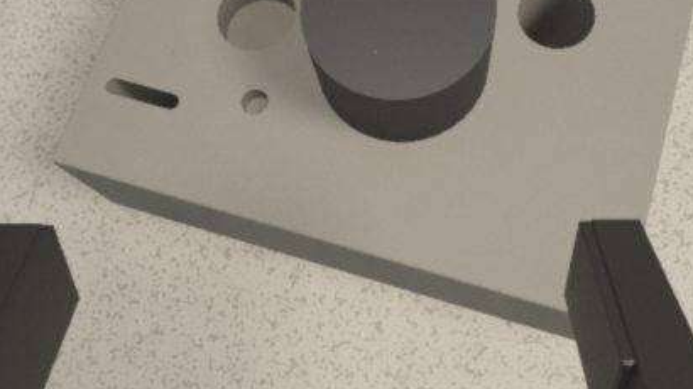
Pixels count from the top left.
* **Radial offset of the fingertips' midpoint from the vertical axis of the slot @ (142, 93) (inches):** 4
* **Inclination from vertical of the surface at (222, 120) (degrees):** 90
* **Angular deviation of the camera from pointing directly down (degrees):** 17
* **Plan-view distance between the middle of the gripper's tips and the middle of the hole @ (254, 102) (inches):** 3
